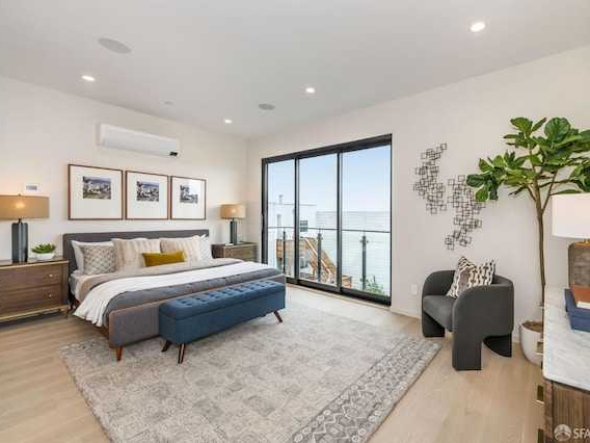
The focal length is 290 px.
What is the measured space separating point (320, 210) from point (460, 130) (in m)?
2.44

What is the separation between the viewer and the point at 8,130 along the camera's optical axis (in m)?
3.50

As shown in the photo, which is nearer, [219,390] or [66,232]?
[219,390]

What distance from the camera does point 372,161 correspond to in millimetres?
4486

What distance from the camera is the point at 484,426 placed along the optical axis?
1856 mm

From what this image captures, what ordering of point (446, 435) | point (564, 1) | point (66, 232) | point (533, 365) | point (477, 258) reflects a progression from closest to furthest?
point (446, 435)
point (564, 1)
point (533, 365)
point (477, 258)
point (66, 232)

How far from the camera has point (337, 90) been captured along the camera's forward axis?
3.75 meters

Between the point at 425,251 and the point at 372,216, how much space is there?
989 mm

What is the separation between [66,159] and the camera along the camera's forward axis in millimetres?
3932

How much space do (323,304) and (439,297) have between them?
1.76 m

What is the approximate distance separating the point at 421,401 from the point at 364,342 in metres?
0.96

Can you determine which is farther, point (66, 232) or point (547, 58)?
point (66, 232)

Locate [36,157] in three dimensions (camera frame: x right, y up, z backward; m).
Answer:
(-3.33, 0.82, -3.70)

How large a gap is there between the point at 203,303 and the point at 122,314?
0.70 metres

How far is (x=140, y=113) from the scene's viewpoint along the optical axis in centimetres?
462

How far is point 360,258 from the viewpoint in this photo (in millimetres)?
4703

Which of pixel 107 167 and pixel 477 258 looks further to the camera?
pixel 107 167

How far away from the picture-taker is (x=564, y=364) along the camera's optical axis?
1068mm

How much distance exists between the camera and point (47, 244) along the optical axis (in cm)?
371

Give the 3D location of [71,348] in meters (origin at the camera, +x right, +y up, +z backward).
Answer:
(-2.19, -1.24, -2.81)

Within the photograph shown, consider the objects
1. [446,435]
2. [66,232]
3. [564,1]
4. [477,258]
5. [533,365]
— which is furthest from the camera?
[66,232]

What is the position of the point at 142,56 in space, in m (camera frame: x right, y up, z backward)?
(-1.56, 1.69, -2.96)

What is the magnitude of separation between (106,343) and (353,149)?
4105mm
